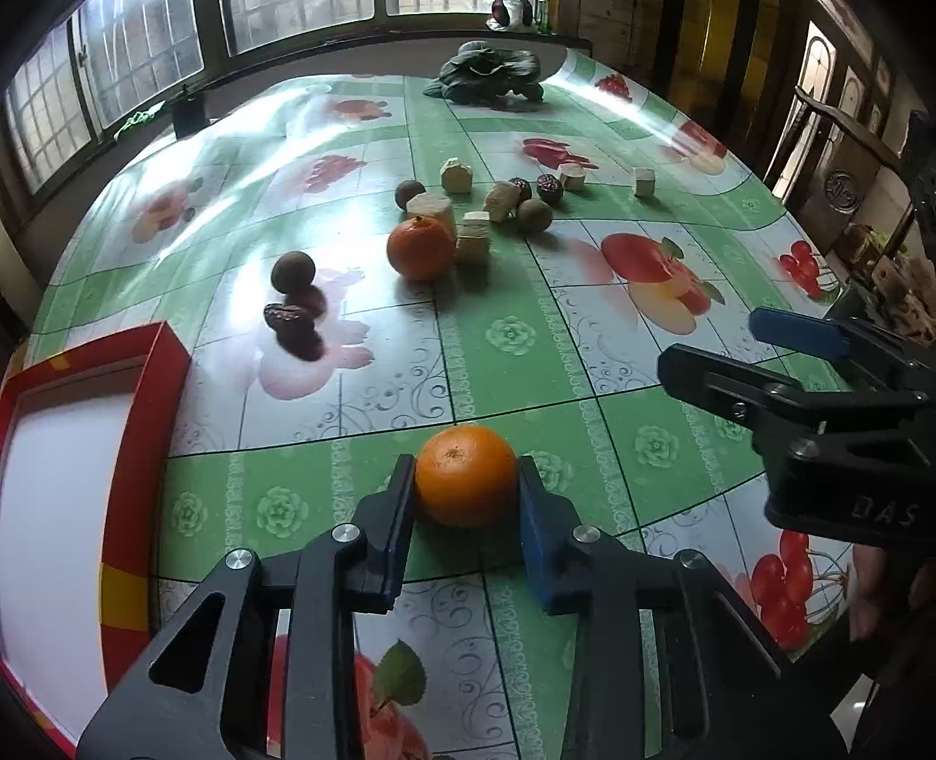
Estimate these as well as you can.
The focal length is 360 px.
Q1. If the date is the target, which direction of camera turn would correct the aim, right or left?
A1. left

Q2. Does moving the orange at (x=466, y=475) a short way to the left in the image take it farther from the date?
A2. no

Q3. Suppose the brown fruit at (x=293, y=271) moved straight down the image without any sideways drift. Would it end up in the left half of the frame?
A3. yes

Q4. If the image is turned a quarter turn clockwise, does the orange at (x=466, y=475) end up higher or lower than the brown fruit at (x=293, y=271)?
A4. lower

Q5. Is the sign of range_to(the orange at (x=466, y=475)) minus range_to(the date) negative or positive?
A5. negative

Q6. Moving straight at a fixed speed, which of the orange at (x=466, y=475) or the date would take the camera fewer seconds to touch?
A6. the orange

